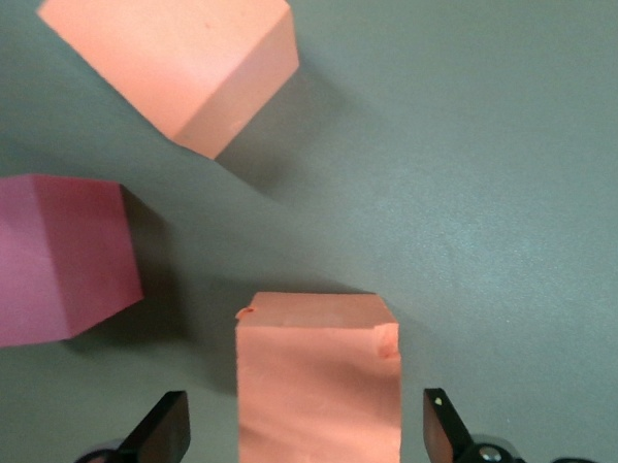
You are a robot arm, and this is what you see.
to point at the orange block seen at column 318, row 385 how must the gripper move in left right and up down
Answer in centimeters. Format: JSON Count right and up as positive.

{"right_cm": 0.5, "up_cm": 1.0}

